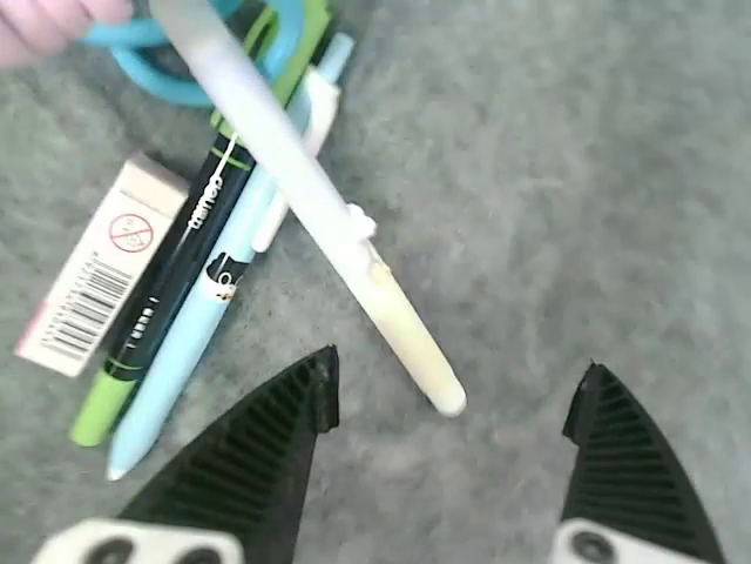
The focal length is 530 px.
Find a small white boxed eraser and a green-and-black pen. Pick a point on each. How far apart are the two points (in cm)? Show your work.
Small white boxed eraser: at (100, 264), depth ≈ 13.0 cm
Green-and-black pen: at (177, 295), depth ≈ 14.4 cm
Offset in the image plane ≈ 1.5 cm
Depth offset = 14.4 - 13.0 = 1.4 cm
Straight-line distance = sqrt(offset in the image plane^2 + depth offset^2) = sqrt(1.5^2 + 1.4^2) = 2.1 cm
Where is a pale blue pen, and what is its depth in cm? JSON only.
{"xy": [205, 335], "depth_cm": 14.9}
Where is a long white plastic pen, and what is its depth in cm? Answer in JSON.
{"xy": [306, 200], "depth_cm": 13.1}
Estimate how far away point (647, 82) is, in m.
0.158
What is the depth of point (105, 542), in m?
0.070
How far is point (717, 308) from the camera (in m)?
0.189
